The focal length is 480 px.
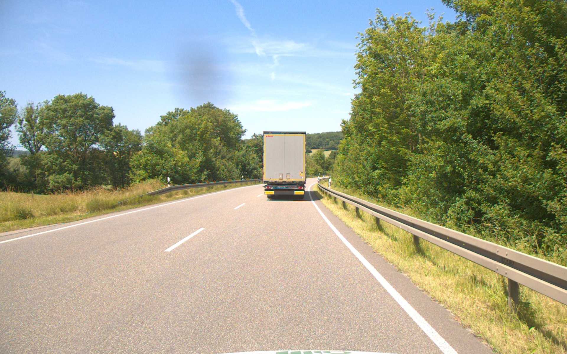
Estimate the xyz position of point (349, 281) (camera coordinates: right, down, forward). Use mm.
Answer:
(899, 1500, 6977)

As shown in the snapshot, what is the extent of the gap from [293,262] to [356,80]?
2203 centimetres

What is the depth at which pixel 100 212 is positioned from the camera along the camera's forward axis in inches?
713

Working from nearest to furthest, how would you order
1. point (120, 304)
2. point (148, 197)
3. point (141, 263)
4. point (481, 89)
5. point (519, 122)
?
point (120, 304) → point (141, 263) → point (519, 122) → point (481, 89) → point (148, 197)

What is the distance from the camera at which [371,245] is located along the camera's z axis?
1045cm

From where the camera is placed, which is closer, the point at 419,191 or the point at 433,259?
the point at 433,259

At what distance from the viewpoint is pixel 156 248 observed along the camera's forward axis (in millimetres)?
9788

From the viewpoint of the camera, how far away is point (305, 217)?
17355mm

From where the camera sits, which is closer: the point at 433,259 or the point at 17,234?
the point at 433,259

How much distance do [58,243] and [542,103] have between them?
35.8 feet

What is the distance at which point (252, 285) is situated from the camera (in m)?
6.68

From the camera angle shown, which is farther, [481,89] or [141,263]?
[481,89]

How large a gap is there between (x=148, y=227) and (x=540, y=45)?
11.2 m

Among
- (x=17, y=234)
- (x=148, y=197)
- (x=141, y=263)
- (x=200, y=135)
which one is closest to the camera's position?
(x=141, y=263)

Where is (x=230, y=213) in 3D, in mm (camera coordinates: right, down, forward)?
(-2292, 1482, 18820)

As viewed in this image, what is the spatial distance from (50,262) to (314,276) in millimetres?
4554

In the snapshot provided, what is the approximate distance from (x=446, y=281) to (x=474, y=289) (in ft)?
2.04

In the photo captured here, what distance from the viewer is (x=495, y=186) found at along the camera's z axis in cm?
1296

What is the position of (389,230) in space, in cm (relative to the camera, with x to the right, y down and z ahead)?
(275, 147, 1300)

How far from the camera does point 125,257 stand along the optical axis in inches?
347

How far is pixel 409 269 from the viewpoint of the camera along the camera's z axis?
24.9ft

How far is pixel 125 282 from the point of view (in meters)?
6.81

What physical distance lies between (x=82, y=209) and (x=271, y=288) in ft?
44.5
